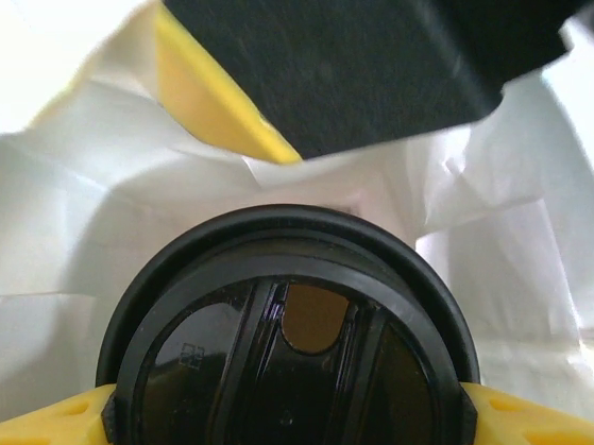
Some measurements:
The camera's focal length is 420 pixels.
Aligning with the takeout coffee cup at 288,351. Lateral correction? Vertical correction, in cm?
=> 0.0 centimetres left and 1.7 centimetres up
